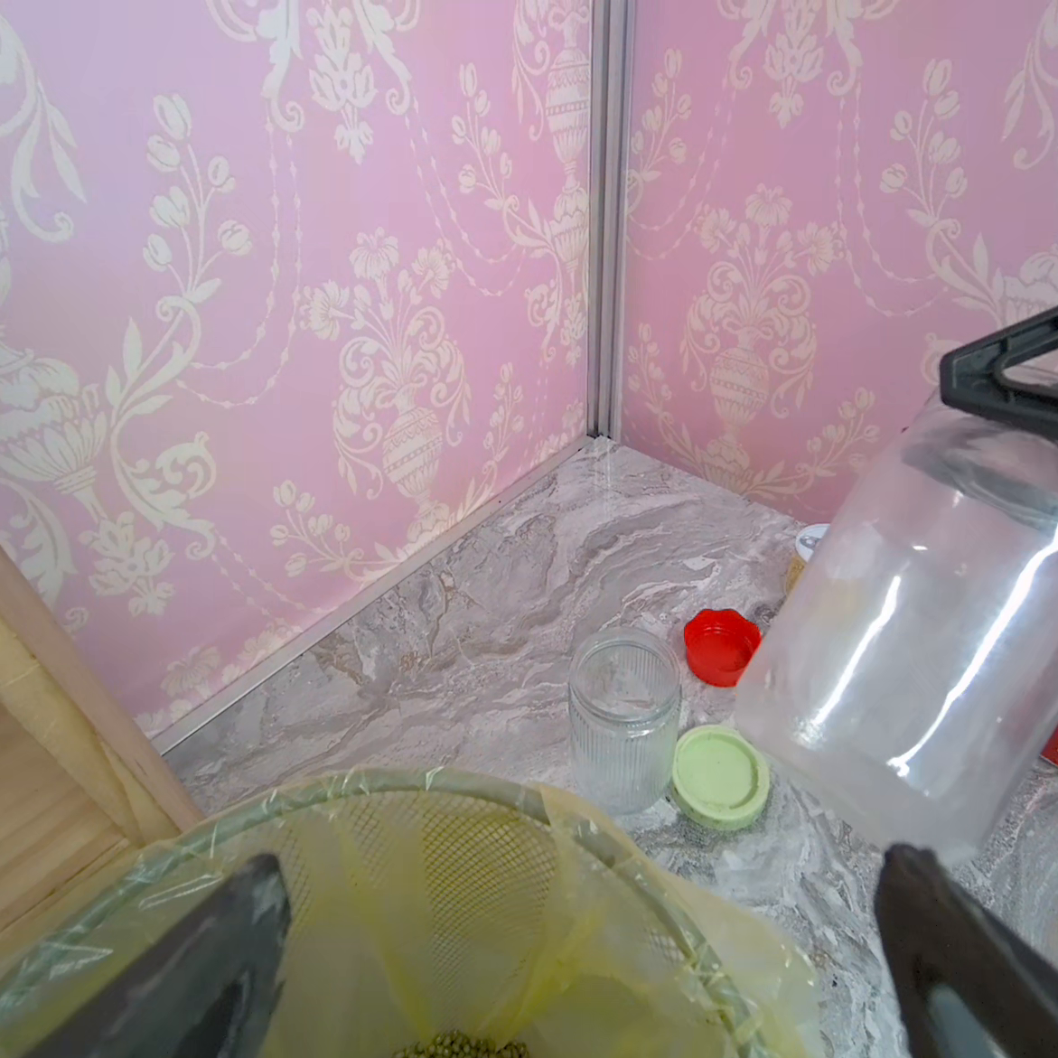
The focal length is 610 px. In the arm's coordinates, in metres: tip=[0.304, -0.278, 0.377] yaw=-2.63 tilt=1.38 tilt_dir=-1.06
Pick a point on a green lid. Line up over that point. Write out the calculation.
Green lid: pixel (721, 773)
Going straight down, the gripper lands: below the picture
Gap right in the picture ≈ 0.113 m
Gap up in the picture ≈ 0.234 m
Picture right, in the arm's axes = (cos(yaw), sin(yaw)) = (cos(-2.63), sin(-2.63)) = (-0.872, -0.490)
Picture up, in the arm's axes = (-sin(yaw), cos(yaw)) = (0.490, -0.872)
Move = gap right × picture right + gap up × picture up = 0.113 × (-0.872, -0.490) + 0.234 × (0.490, -0.872) = (0.016, -0.259) m
Goal = tip + move = (0.304, -0.278) + (0.016, -0.259) = (0.320, -0.537) m
Distance to move = √(0.016² + (-0.259)²) = 0.259 m
Lined up before moving (within 0.02 m)? 0.259 ≥ 0.02, so no
